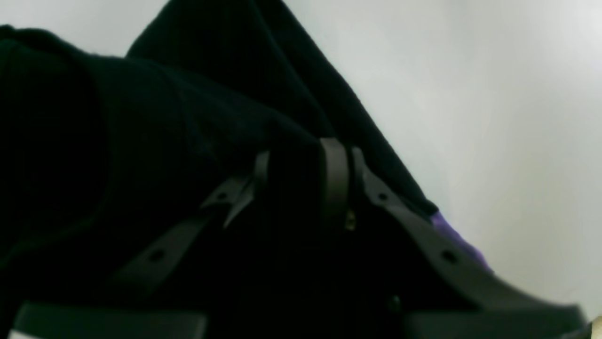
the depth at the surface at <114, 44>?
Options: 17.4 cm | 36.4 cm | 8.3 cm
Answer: 17.4 cm
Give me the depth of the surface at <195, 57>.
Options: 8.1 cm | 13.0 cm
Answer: 13.0 cm
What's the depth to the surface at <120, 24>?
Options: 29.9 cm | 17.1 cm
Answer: 17.1 cm
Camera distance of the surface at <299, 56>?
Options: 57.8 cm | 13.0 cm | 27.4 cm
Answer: 13.0 cm
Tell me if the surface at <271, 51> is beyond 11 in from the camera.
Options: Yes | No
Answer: No
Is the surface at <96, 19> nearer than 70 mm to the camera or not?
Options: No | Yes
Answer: No
